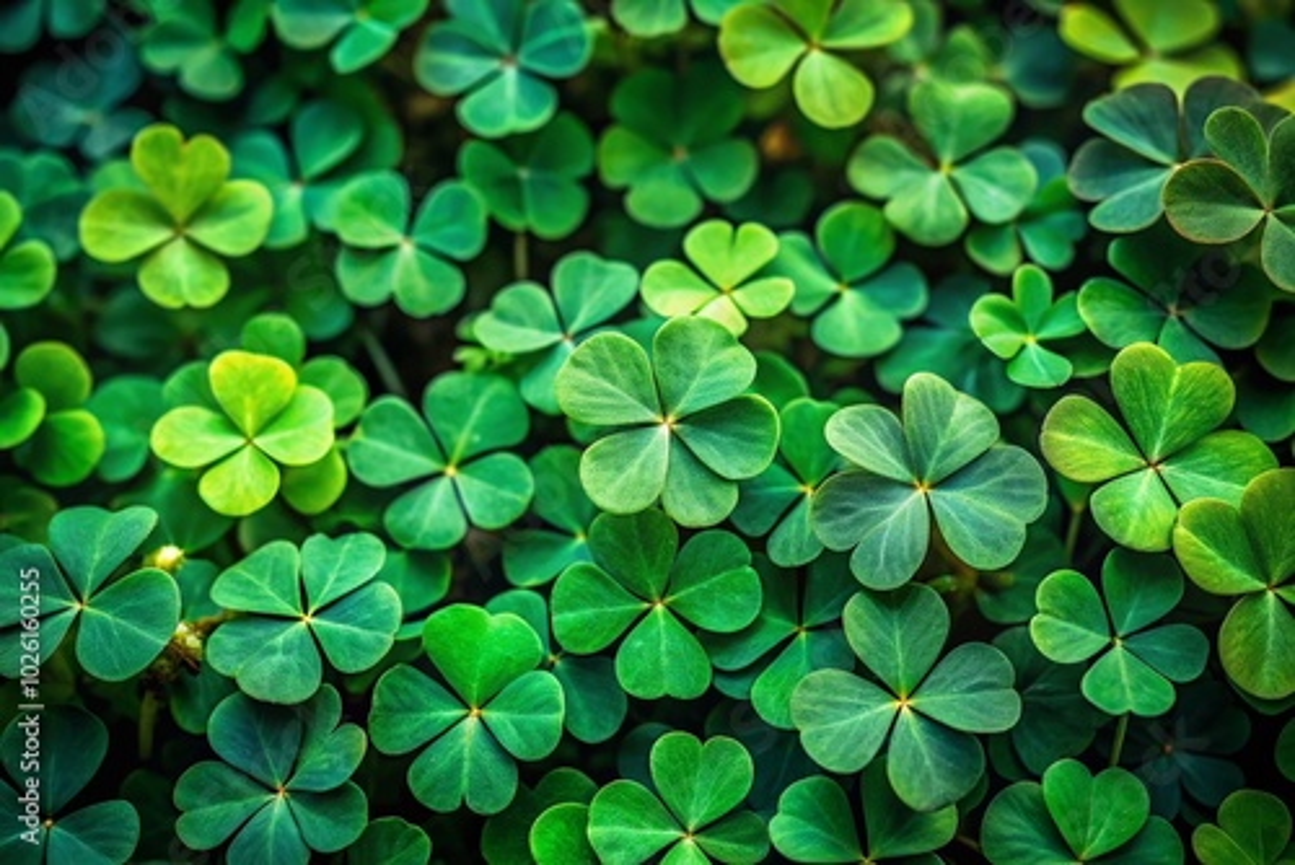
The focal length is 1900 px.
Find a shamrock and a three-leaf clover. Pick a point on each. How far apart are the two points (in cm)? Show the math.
Shamrock: at (907, 700), depth ≈ 24.9 cm
Three-leaf clover: at (925, 485), depth ≈ 25.5 cm
Difference across the image ≈ 2.8 cm
Depth difference = 25.5 - 24.9 = 0.6 cm
Total distance = √(difference across the image² + depth difference²) = √(2.8² + 0.6²) = 2.9 cm
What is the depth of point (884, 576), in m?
0.251
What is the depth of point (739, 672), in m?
0.262
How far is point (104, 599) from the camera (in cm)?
25.8
